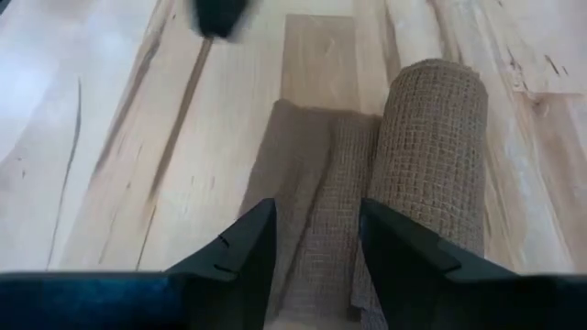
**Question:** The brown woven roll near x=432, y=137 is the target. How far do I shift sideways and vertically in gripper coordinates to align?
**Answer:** 4.2 centimetres to the right; 2.5 centimetres up

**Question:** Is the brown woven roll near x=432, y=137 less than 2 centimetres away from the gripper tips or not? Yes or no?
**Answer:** no

